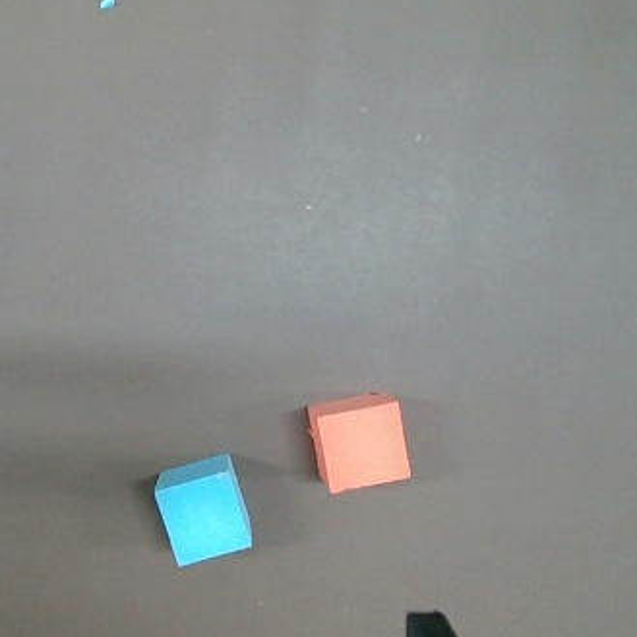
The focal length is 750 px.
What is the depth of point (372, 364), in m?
0.607
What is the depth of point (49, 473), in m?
0.611
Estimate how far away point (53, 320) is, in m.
0.600
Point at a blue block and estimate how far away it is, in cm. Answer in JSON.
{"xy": [204, 512], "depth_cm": 55.9}
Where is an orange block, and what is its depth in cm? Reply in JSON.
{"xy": [359, 440], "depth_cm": 55.3}
